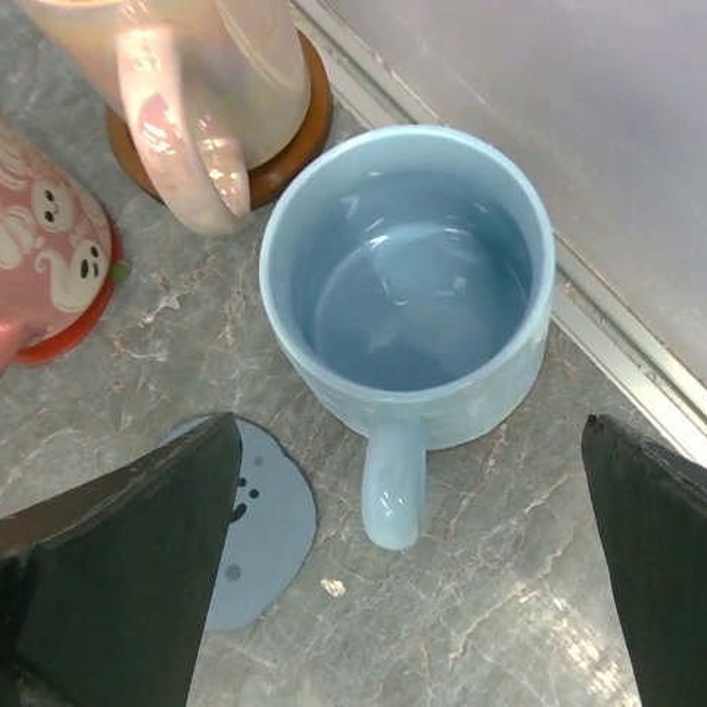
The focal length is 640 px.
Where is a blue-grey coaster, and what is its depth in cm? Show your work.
Location: (270, 538)
Endpoints: (254, 619), (280, 446)
Apparent span = √((280 − 254)² + (619 − 446)²) = 175 px
Physical span ≈ 7.3 cm
Depth = focal length × physical span ÷ apparent span = 640 × 7.3 ÷ 175 = 26.7 cm
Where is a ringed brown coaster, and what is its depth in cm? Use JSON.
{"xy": [312, 131], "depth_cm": 29.8}
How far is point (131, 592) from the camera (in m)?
0.090
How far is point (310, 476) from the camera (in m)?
0.278
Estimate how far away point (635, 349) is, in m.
0.302
